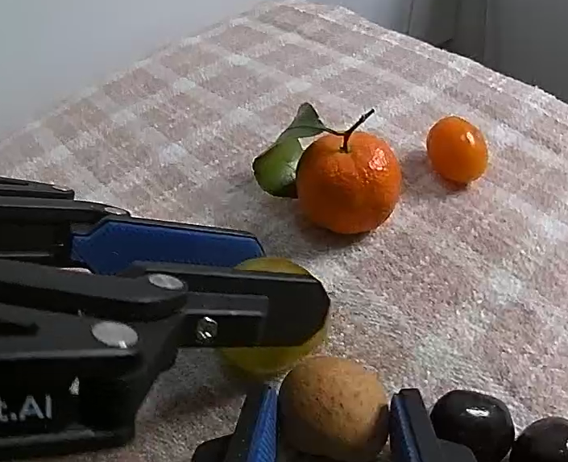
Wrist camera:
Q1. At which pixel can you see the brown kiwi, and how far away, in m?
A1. (335, 407), 0.113 m

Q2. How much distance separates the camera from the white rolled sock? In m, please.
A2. I can't tell, because I don't see any white rolled sock.

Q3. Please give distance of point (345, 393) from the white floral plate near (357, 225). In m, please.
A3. I don't see any white floral plate in this image.

